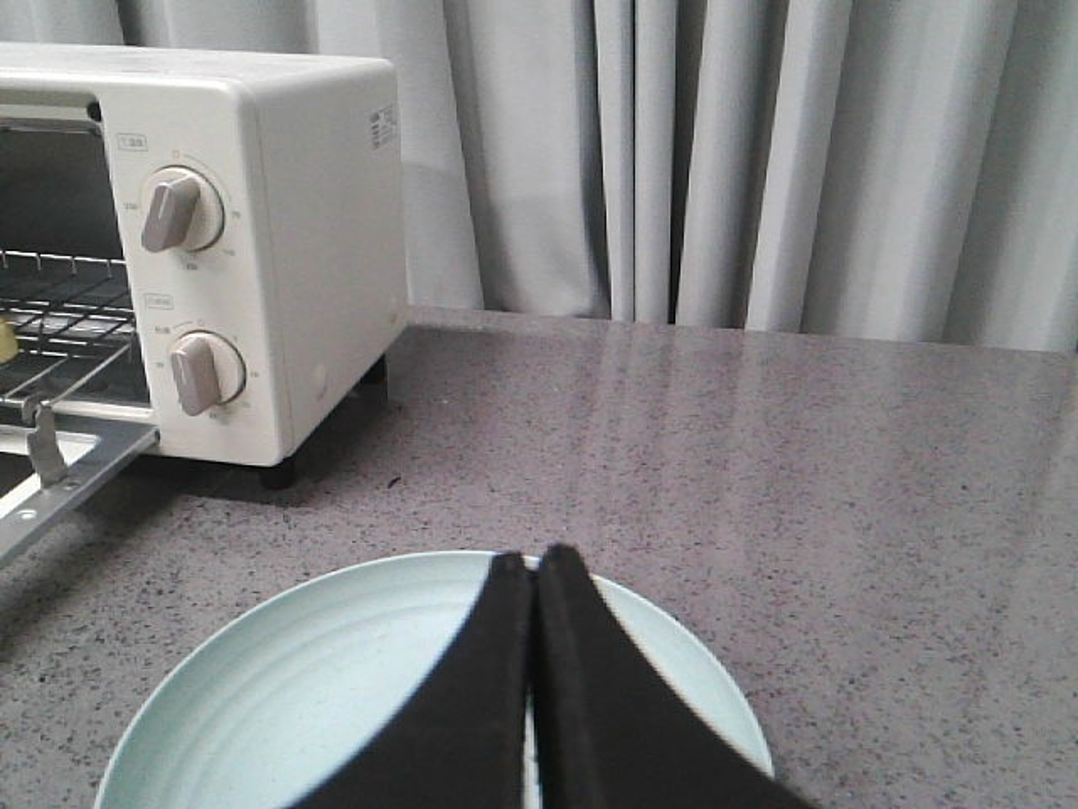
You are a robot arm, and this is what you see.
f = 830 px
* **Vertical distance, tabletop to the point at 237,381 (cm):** 7.3
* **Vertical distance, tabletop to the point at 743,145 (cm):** 14.2
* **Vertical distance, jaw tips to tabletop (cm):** 15.6
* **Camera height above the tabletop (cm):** 23.3
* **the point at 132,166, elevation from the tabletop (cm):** 16.7
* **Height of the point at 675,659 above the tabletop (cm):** 1.9
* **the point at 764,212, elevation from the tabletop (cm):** 9.2
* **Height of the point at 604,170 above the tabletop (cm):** 11.7
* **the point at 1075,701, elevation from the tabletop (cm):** 0.0
